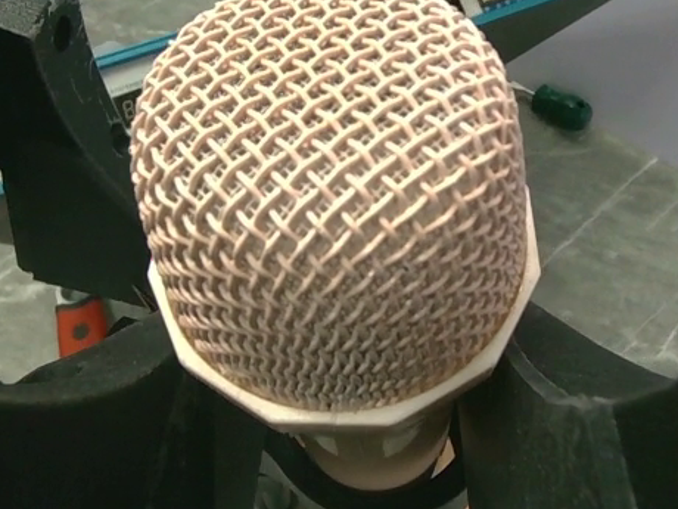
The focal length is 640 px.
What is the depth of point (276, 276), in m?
0.07
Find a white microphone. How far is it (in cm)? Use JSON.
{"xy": [327, 157], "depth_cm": 6.7}
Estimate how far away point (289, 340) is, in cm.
7.2
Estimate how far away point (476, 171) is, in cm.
7.1
